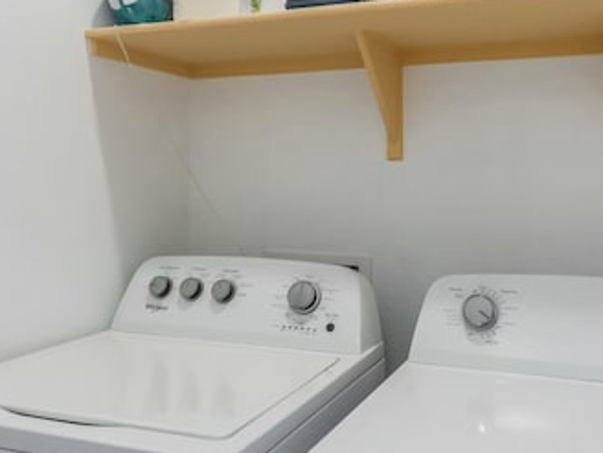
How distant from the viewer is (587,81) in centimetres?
120

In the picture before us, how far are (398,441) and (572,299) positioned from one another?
462mm

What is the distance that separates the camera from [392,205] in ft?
4.70

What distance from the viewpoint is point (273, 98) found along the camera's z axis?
157cm

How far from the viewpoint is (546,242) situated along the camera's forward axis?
127cm

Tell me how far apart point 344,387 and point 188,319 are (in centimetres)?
43

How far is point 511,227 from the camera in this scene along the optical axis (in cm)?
130

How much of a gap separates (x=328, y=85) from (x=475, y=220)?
1.67 feet

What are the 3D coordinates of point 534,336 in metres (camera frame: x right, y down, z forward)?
(0.43, 0.20, 1.04)

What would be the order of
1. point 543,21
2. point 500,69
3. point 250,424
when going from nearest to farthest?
point 250,424
point 543,21
point 500,69

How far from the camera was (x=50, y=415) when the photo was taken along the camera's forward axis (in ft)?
3.06

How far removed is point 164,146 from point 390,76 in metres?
0.65

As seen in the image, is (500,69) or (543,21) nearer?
(543,21)

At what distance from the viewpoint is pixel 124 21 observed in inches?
53.1

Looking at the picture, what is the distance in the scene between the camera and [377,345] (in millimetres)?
1224

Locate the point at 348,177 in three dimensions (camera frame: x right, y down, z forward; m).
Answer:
(0.12, -0.13, 1.48)

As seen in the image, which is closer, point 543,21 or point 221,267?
point 543,21

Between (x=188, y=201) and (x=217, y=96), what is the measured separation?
306 millimetres

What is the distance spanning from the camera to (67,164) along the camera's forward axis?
4.36ft

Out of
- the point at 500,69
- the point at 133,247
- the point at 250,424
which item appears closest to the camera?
the point at 250,424

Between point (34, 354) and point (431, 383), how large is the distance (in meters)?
0.77

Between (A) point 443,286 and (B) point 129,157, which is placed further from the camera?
(B) point 129,157

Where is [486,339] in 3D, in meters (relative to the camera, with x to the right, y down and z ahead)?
(0.35, 0.21, 1.07)
